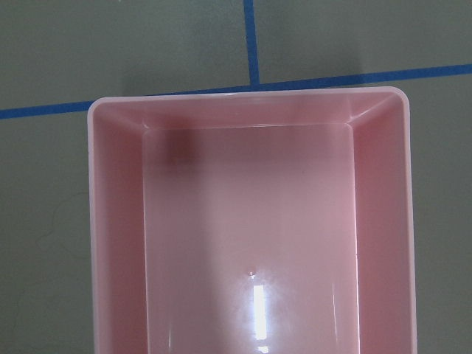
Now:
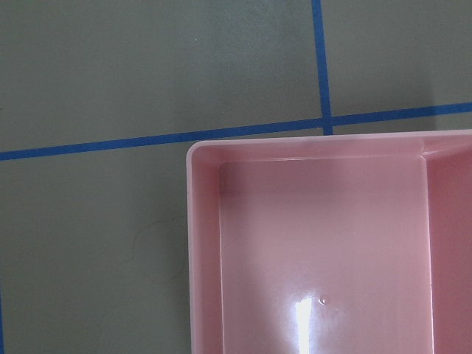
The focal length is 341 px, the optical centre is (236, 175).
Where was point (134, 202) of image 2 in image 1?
[54, 172]
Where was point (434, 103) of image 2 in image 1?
[363, 71]
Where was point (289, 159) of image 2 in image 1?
[216, 127]
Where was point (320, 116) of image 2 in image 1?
[248, 82]
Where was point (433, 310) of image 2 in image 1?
[358, 281]
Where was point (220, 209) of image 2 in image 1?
[145, 179]
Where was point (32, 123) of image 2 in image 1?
out of view
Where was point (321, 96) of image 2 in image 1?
[250, 62]
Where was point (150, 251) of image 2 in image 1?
[71, 223]
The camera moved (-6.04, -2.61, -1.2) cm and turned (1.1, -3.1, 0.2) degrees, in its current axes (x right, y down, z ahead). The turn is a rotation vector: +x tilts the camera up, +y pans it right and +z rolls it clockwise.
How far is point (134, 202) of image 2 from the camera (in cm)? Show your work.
Match in image 1: (54, 172)
Lens distortion: small
Corrected for the turn = (54, 172) rotated by (-1.1, 3.1, -0.2) degrees = (77, 179)
Parallax in x = 77 - 134 = -57 px
Pixels from centre = 77 - 236 = -159 px
Depth = (focal length × move right - pixels from centre × move ahead) / parallax = (341 × (-6.04) - (-159) × (-1.2)) / (-57) = (-2059.64 - 190.8) / (-57) = -2250.44 / (-57) = 39.5 cm
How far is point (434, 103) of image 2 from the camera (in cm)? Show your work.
Match in image 1: (363, 71)
Lens distortion: small
Corrected for the turn = (363, 71) rotated by (-1.1, 3.1, -0.2) degrees = (383, 75)
Parallax in x = 383 - 434 = -51 px
Pixels from centre = 383 - 236 = 147 px
Depth = (focal length × move right - pixels from centre × move ahead) / parallax = (341 × (-6.04) - 147 × (-1.2)) / (-51) = (-2059.64 - (-176.4)) / (-51) = -1883.24 / (-51) = 36.9 cm
